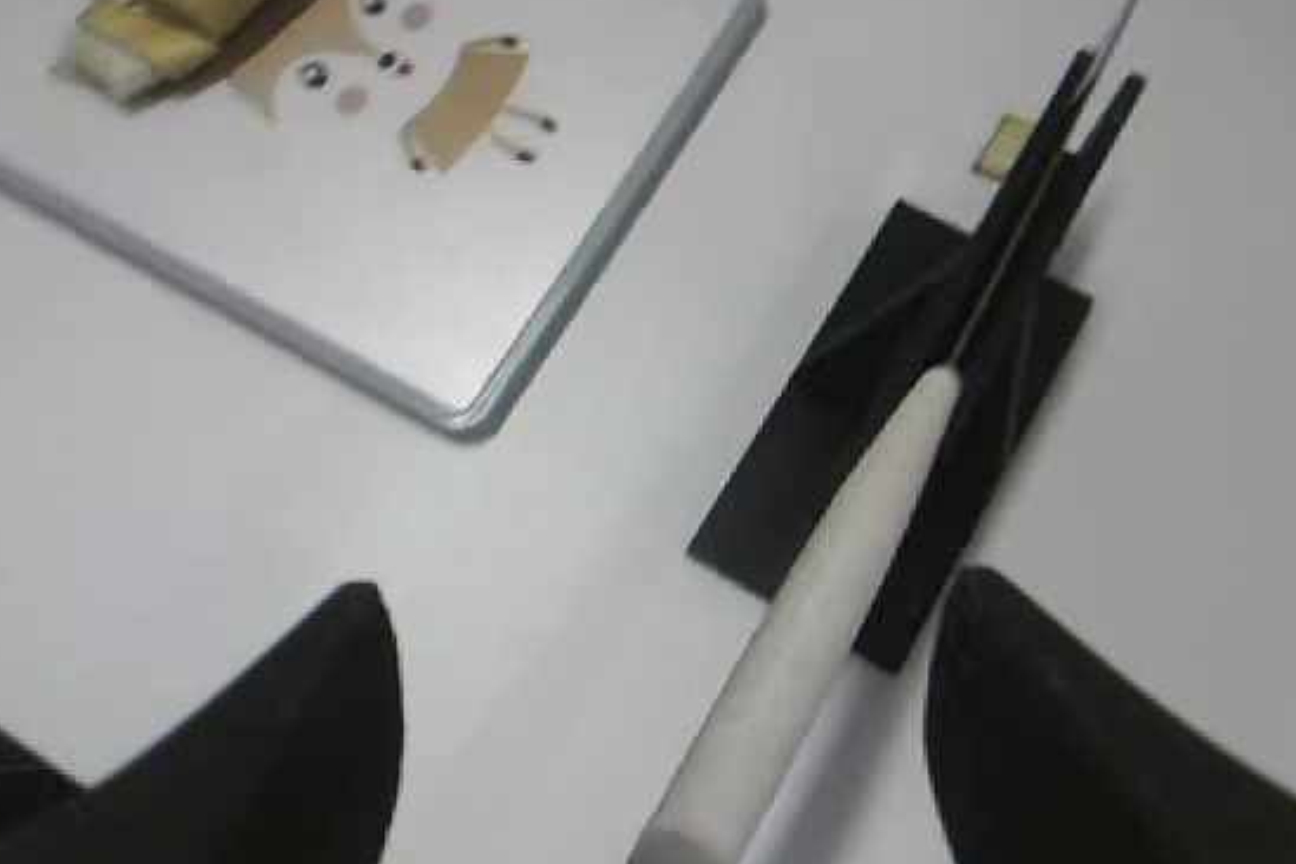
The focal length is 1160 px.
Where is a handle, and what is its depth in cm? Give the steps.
Pixel: (688, 851)
Edges: (765, 617), (843, 661)
Apparent size = √((843 − 765)² + (661 − 617)²) = 90 px
True size ≈ 1.9 cm
Depth = focal length × true size ÷ apparent size = 1160 × 1.9 ÷ 90 = 24.5 cm
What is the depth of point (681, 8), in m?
0.45
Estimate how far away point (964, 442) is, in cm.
38.4
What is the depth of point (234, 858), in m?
0.08
